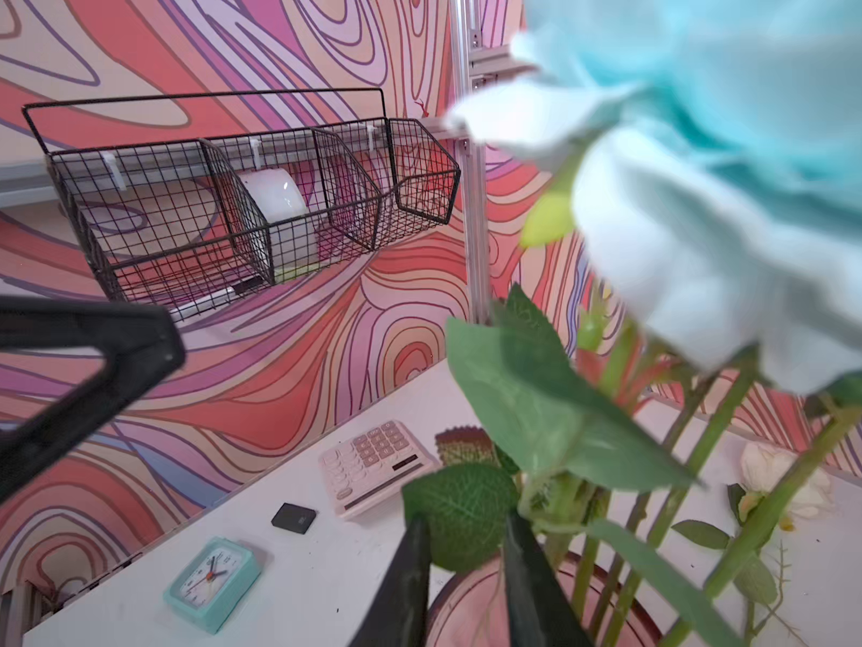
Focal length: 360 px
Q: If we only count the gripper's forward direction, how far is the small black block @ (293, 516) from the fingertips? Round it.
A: ~9 inches.
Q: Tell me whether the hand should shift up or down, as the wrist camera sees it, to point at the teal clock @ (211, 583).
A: Down.
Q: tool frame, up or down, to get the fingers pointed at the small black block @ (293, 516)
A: Down.
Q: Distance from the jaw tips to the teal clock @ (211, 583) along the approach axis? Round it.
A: ~6 inches.
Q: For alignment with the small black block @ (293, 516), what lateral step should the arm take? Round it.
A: Left 8 inches.
